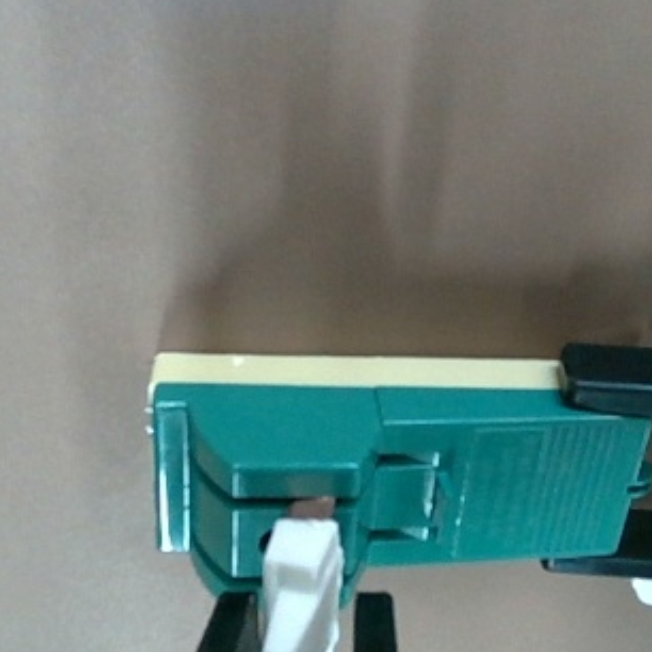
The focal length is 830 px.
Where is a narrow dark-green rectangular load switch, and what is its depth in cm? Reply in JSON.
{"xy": [448, 459], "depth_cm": 18.9}
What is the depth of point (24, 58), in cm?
16.6
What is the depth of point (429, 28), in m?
0.171
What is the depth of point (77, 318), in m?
0.192
